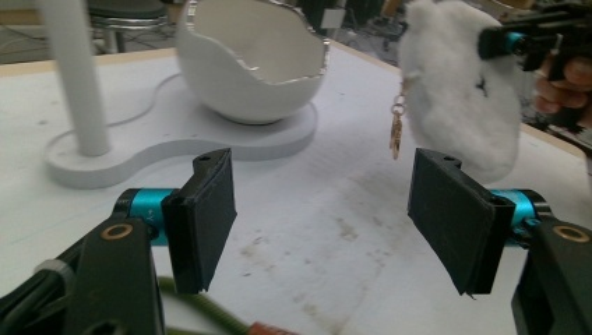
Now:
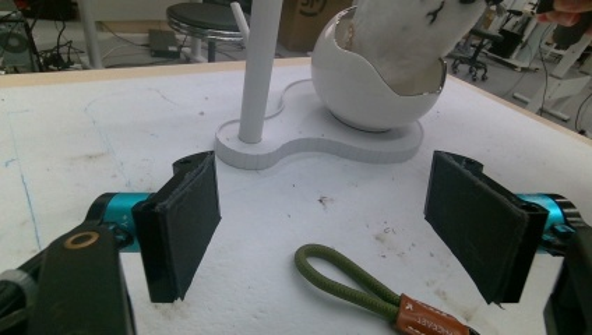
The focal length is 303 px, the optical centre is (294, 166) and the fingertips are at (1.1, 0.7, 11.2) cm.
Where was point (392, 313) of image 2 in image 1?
out of view
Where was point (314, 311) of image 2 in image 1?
out of view
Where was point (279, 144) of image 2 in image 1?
[132, 153]
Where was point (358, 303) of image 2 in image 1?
out of view
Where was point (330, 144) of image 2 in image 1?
[203, 145]
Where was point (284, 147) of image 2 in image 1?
[140, 155]
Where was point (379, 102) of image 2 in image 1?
[250, 92]
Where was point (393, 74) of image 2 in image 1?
[271, 58]
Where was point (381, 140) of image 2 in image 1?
[268, 133]
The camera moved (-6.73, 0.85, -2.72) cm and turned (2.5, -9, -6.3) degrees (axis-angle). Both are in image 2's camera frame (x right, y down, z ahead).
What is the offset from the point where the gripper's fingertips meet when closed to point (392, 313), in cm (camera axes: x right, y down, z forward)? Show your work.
In image 1: out of view, so can't triangulate
Depth ≈ 16.4 cm
Right of the camera = (x − centre x) × depth ÷ focal length = (392 − 294) × 16.4 ÷ 303 = 5.3 cm
Down from the camera = (y − centre y) × depth ÷ focal length = (313 − 166) × 16.4 ÷ 303 = 8.0 cm
From the fingertips = (right, down, depth) − fingertips = (5.3, 8.0, 16.4) − (1.1, 0.7, 11.2) = (4.2, 7.3, 5.2) cm
Would the fingertips close on that exact spot? no
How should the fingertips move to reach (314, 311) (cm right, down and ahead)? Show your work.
In image 1: out of view, so can't triangulate
Depth ≈ 16.4 cm
Right of the camera = (x − centre x) × depth ÷ focal length = (314 − 294) × 16.4 ÷ 303 = 1.1 cm
Down from the camera = (y − centre y) × depth ÷ focal length = (311 − 166) × 16.4 ÷ 303 = 7.8 cm
From the fingertips = (right, down, depth) − fingertips = (1.1, 7.8, 16.4) − (1.1, 0.7, 11.2) = (0.0, 7.1, 5.2) cm
Would the fingertips close on that exact spot? no
